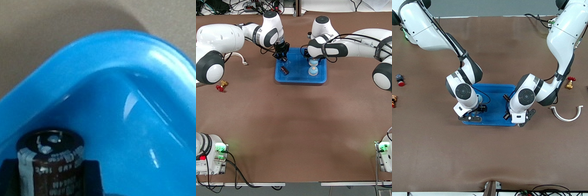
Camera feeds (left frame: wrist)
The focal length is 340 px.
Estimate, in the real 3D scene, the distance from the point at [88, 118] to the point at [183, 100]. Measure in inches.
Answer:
Somewhere around 1.9 in.
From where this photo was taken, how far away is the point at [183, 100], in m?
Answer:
Maybe 0.132 m.
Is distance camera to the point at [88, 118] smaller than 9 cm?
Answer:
Nope
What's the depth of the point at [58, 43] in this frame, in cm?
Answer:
Estimated at 14.9 cm.
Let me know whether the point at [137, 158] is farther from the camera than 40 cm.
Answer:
Nope
